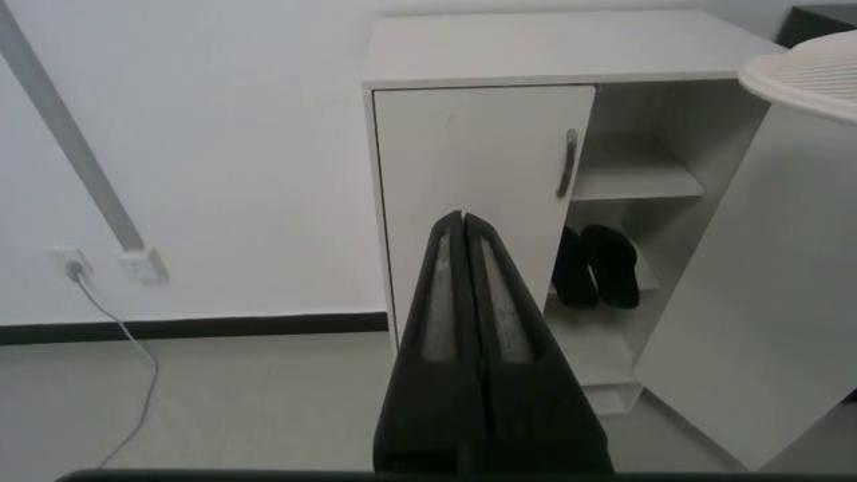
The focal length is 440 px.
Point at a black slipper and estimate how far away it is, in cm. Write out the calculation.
Position in the image: (611, 253)
Edge pixels: (592, 271), (636, 260)
Span in the image = sqrt((636 - 592)^2 + (271 - 260)^2) = 45 px
Real span: about 10.0 cm
Distance = focal length * real span / span in the image = 440 * 10.0 / 45 = 97.8 cm
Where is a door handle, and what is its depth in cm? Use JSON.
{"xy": [572, 131], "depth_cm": 58.2}
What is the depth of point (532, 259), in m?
0.736
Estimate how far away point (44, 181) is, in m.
0.968
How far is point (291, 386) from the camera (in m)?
1.202
